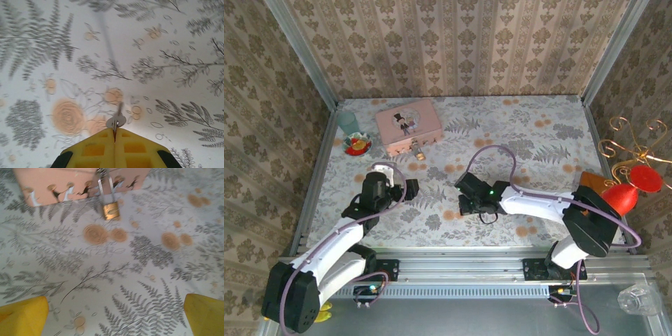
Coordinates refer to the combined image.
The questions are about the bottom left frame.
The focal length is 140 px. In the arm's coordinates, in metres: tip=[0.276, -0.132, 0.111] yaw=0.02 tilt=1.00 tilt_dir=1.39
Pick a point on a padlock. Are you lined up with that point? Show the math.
Padlock: pixel (111, 210)
Where the gripper would land if it went straight down: (93, 314)
Error right in the image ≈ 0.015 m
Error up in the image ≈ 0.162 m
Image right, in the arm's axes = (cos(yaw), sin(yaw)) = (cos(0.02), sin(0.02)) = (1.000, 0.020)
Image up, in the arm's axes = (-sin(yaw), cos(yaw)) = (-0.020, 1.000)
Move = error right × image right + error up × image up = 0.015 × (1.000, 0.020) + 0.162 × (-0.020, 1.000) = (0.012, 0.162) m
Goal = tip + move = (0.276, -0.132) + (0.012, 0.162) = (0.288, 0.030) m
Length of the move = √(0.012² + 0.162²) = 0.162 m
Lined up (within 0.02 m)? 0.162 ≥ 0.02, so no
